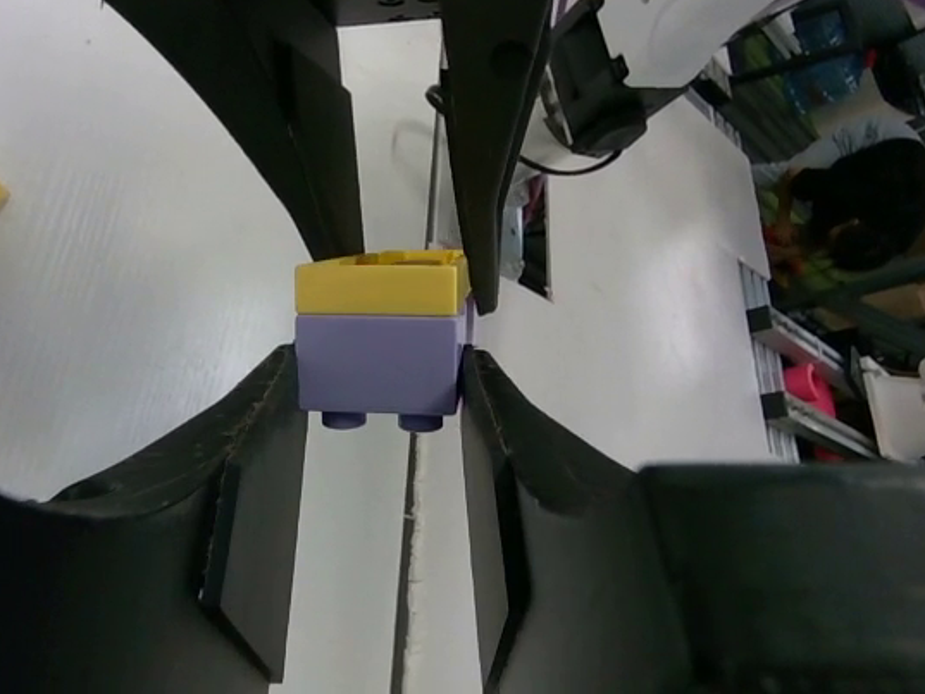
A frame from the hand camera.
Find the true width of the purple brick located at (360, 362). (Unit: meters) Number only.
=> 0.019
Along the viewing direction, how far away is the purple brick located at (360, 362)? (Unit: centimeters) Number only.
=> 13.3
